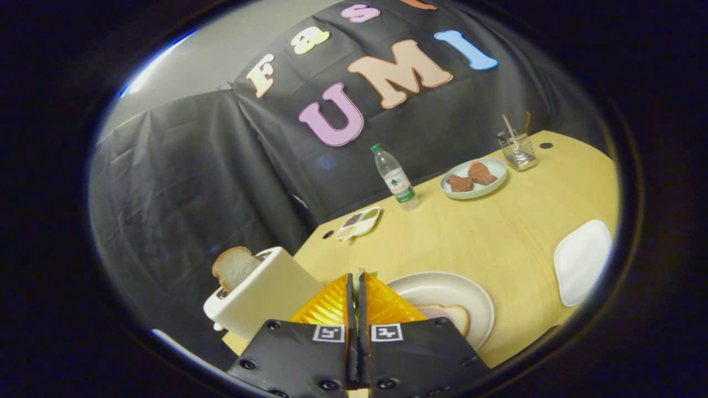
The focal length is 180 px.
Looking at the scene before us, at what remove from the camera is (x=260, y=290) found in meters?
0.224

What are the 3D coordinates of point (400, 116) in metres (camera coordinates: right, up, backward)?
(0.184, 0.451, -0.696)

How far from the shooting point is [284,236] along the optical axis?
88.9 cm

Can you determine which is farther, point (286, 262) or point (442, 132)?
point (442, 132)

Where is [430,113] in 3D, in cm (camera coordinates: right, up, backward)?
(30.8, 45.9, -64.0)

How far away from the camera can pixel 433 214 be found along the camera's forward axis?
0.467 m

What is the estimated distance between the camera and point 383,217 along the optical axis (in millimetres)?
621

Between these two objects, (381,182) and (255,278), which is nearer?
(255,278)

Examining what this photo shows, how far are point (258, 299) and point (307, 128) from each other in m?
0.932

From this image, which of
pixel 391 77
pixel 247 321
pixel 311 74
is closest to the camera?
pixel 247 321

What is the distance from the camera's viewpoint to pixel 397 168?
0.517 meters

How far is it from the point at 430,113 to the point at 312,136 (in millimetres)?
605

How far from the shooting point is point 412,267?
31.7 cm

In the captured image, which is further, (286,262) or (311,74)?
(311,74)

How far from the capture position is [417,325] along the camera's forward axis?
6.2 cm

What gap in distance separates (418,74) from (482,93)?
0.965ft

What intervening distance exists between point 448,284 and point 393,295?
0.543ft

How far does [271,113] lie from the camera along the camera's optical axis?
2.904 feet

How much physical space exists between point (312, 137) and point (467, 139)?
2.526 feet

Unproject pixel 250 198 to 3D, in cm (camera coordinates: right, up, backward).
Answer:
(-55.6, 4.3, -81.6)

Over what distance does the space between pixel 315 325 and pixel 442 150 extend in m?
0.833

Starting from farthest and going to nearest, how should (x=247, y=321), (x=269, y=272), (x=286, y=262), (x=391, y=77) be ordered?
(x=391, y=77)
(x=286, y=262)
(x=269, y=272)
(x=247, y=321)

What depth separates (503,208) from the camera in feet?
1.011
